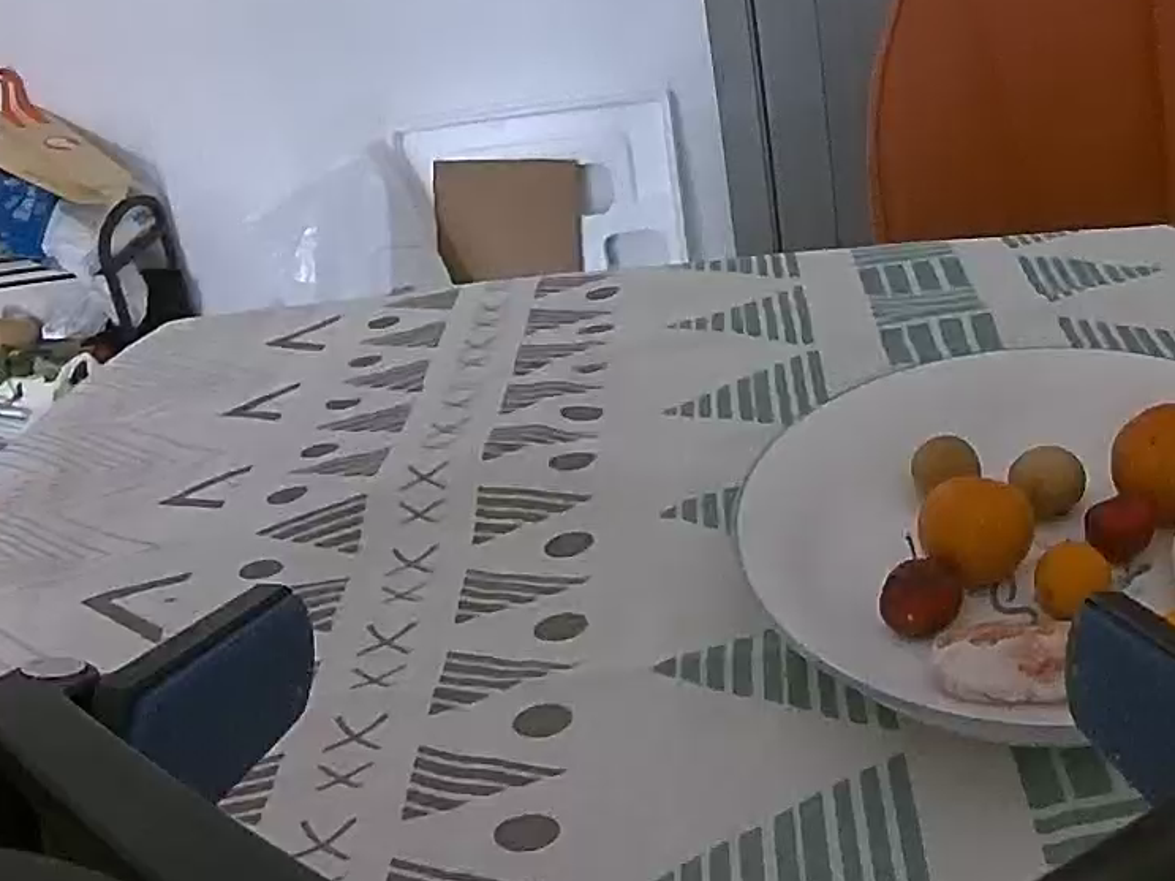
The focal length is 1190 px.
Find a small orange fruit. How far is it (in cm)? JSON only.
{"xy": [978, 522], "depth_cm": 36.4}
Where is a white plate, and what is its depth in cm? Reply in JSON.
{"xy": [827, 508], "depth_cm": 40.1}
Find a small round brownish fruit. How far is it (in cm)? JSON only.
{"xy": [1047, 472], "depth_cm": 39.4}
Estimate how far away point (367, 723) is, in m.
0.358
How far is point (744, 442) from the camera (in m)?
0.482
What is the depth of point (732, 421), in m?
0.499
